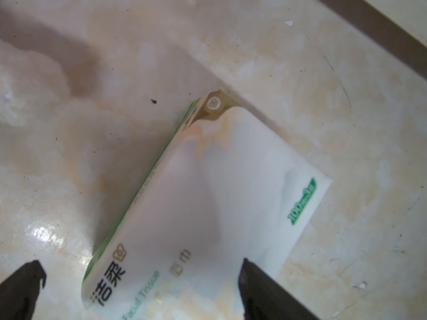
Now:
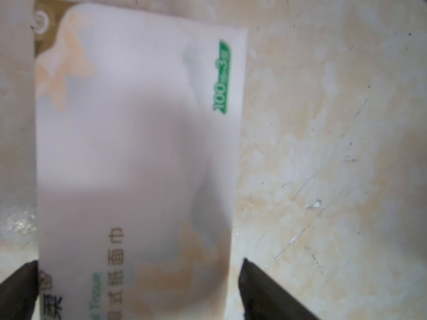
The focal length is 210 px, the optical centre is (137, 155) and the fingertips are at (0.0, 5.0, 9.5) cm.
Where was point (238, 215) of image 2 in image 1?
[286, 278]
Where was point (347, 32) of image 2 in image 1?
[403, 137]
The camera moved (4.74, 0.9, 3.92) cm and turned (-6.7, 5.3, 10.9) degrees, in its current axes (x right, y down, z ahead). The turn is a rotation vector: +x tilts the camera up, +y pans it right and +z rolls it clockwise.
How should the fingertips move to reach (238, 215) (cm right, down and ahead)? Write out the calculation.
In image 1: (286, 278)
Lens distortion: small
Corrected for the turn = (286, 278) rotated by (6.7, -5.3, -10.9) degrees = (268, 216)
Shift in x = 268 − 238 = 30 px
Pixels from centre = 268 − 137 = 131 px
Depth = (focal length × move right − pixels from centre × move ahead) / shift = (210 × 4.74 − 131 × 3.92) / 30 = (995.4 − 513.52) / 30 = 481.88 / 30 = 16.1 cm
Right of the camera ≈ 7.7 cm
Down from the camera ≈ 4.4 cm
From the fingertips = (right, down, depth) − fingertips = (7.7, 4.4, 16.1) − (0.0, 5.0, 9.5) = (7.7, -0.6, 6.6) cm
Between the fingers? no
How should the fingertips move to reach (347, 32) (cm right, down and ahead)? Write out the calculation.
In image 1: (403, 137)
Lens distortion: small, but non-square pixels can throw off triangulation
Depth by eye ≈ 16.1 cm
Right of the camera ≈ 16.2 cm
Down from the camera ≈ -8.9 cm
From the fingertips = (right, down, depth) − fingertips = (16.2, -8.9, 16.1) − (0.0, 5.0, 9.5) = (16.2, -13.9, 6.6) cm
Between the fingers? no
